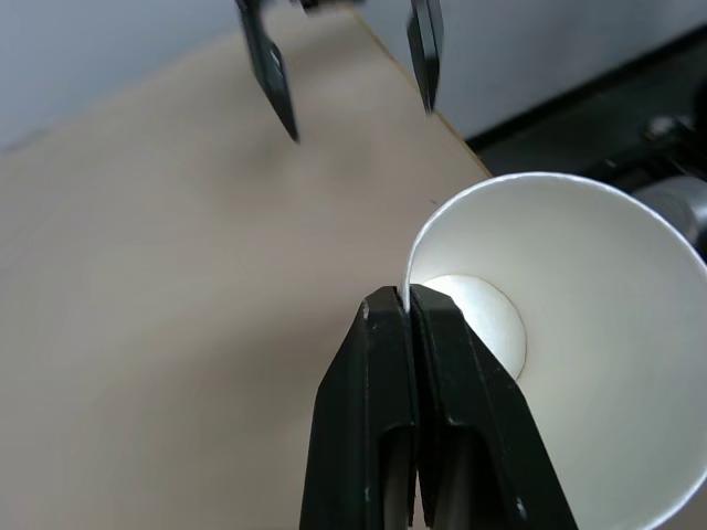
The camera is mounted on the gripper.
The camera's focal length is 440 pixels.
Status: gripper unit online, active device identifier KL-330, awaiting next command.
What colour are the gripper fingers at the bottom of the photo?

Black.

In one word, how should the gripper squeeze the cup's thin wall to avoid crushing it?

Gently

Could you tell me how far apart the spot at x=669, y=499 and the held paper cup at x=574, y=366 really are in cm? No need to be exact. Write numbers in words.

five centimetres

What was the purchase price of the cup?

The price of the cup cannot be determined from the photo.

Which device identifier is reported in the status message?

KL-330

